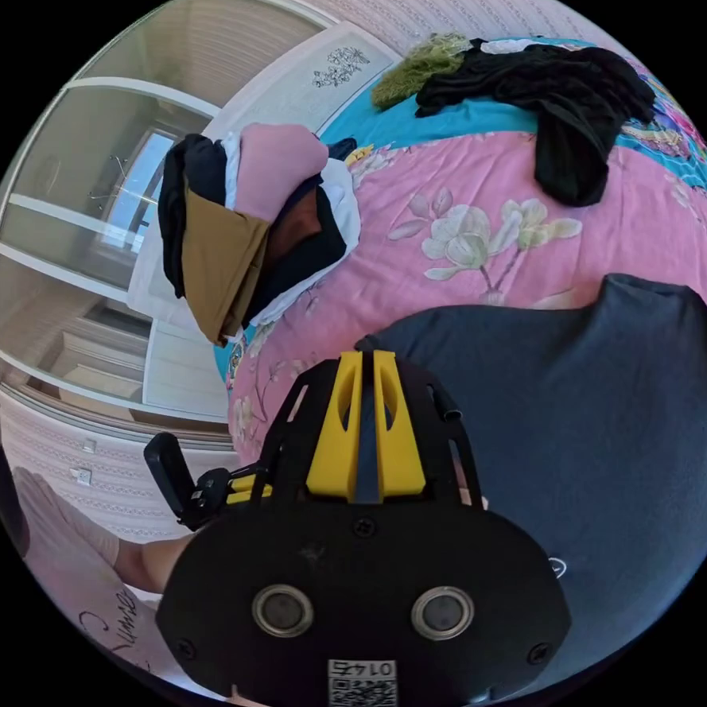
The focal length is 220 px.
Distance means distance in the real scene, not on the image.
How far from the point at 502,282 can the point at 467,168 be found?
173mm

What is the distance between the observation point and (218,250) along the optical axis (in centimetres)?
22.4

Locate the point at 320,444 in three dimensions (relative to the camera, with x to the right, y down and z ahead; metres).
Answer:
(-0.011, 0.030, 0.071)

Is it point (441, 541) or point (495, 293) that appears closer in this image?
point (441, 541)

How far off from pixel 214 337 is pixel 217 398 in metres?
1.179

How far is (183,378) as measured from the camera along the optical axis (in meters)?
1.067

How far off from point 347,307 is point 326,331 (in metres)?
0.045

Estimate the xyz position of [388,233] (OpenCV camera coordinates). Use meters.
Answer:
(0.044, -0.156, 0.264)

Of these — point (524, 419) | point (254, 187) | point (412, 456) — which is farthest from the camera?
point (254, 187)

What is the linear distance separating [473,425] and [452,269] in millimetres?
143

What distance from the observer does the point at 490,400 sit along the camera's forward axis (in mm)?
145

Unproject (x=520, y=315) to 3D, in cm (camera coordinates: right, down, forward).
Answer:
(12.9, -3.0, 14.2)

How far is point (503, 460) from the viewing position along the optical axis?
0.127m

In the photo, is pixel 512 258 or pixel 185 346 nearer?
pixel 512 258

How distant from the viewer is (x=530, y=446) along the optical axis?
116 millimetres

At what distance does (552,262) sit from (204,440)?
1891 millimetres

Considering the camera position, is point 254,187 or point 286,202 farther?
point 286,202

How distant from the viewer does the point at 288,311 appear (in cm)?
41.0

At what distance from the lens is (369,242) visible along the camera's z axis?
289mm

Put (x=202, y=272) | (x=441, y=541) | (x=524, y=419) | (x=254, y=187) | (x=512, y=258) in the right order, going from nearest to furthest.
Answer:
1. (x=441, y=541)
2. (x=524, y=419)
3. (x=512, y=258)
4. (x=254, y=187)
5. (x=202, y=272)

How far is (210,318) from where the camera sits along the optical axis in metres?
0.292

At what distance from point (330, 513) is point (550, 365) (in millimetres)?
162

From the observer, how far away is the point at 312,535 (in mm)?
42
